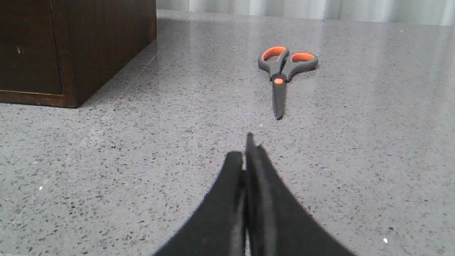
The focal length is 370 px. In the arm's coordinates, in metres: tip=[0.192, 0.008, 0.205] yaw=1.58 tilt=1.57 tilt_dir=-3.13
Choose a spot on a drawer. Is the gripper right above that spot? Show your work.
Drawer: pixel (29, 69)
Where the gripper would land: below the image
Error right in the image ≈ -0.200 m
Error up in the image ≈ 0.229 m
Image right, in the arm's axes = (cos(yaw), sin(yaw)) = (cos(1.58), sin(1.58)) = (-0.009, 1.000)
Image up, in the arm's axes = (-sin(yaw), cos(yaw)) = (-1.000, -0.009)
Move = error right * image right + error up * image up = -0.200 * (-0.009, 1.000) + 0.229 * (-1.000, -0.009) = (-0.227, -0.202) m
New position = tip + move = (0.192, 0.008) + (-0.227, -0.202) = (-0.035, -0.194) m
Distance to move = sqrt((-0.227)^2 + (-0.202)^2) = 0.304 m
Lined up (within 0.02 m)? 0.304 >= 0.02, so no
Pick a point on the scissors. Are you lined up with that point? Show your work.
Scissors: pixel (283, 65)
Where the gripper would land: below the image
Error right in the image ≈ 0.050 m
Error up in the image ≈ 0.373 m
Image right, in the arm's axes = (cos(yaw), sin(yaw)) = (cos(1.58), sin(1.58)) = (-0.009, 1.000)
Image up, in the arm's axes = (-sin(yaw), cos(yaw)) = (-1.000, -0.009)
Move = error right * image right + error up * image up = 0.050 * (-0.009, 1.000) + 0.373 * (-1.000, -0.009) = (-0.373, 0.047) m
New position = tip + move = (0.192, 0.008) + (-0.373, 0.047) = (-0.181, 0.055) m
Distance to move = sqrt((-0.373)^2 + 0.047^2) = 0.376 m
Lined up (within 0.02 m)? 0.376 >= 0.02, so no
